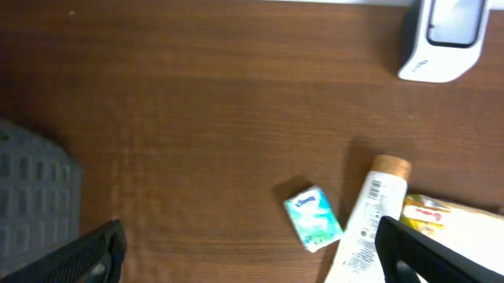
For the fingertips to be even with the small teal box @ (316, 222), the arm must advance 188 mm.
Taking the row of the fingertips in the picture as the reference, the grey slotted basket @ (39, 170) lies above it.
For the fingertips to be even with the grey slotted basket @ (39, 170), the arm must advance 173 mm.
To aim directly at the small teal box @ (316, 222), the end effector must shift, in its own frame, down.
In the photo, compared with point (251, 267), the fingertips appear higher.
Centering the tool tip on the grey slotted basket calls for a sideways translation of 242 mm to the left.
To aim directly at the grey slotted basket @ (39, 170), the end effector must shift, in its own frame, down.
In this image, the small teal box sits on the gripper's right.
